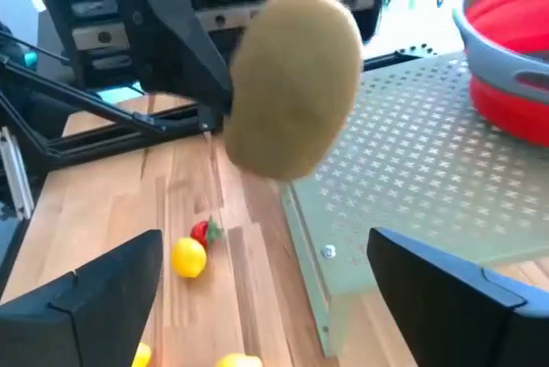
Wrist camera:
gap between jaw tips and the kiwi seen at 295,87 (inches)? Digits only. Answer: 2.1
